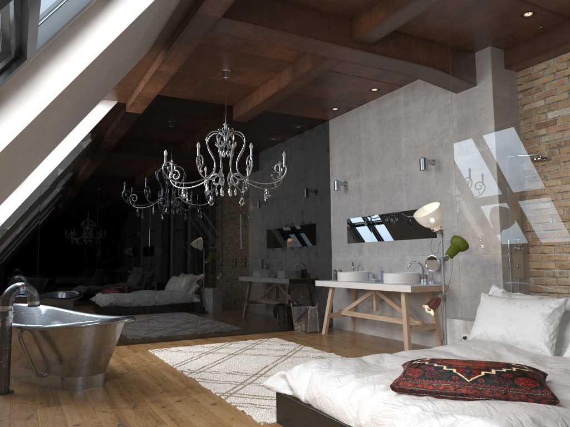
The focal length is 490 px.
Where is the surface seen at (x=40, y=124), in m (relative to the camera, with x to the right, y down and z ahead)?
(-1.43, -0.52, 2.89)

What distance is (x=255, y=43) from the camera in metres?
5.25

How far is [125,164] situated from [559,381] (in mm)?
5529

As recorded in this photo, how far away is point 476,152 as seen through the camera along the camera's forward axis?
15.5ft

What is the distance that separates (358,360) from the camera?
3260 mm

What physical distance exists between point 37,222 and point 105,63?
11.4 ft

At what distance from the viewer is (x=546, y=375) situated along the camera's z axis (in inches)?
99.6

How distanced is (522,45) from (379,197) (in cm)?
300

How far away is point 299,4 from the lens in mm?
4466

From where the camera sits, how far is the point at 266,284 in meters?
7.34

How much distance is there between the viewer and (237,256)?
717cm

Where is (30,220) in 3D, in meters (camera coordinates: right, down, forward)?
(-3.06, 0.08, 5.93)

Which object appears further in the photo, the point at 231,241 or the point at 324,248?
the point at 324,248

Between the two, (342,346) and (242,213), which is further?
(242,213)

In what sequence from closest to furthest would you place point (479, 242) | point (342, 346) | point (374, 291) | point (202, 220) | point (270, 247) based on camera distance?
point (479, 242) < point (342, 346) < point (374, 291) < point (202, 220) < point (270, 247)

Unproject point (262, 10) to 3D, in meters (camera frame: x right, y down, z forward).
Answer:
(-0.20, -1.76, 4.27)

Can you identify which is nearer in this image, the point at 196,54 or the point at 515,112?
the point at 515,112

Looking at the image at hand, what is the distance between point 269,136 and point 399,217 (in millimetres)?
2402

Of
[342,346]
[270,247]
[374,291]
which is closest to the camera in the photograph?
[342,346]

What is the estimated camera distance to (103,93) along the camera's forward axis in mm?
4396

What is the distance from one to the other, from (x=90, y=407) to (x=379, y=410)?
2.28 meters

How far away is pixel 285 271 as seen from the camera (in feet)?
24.7

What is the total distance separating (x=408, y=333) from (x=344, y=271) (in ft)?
6.91
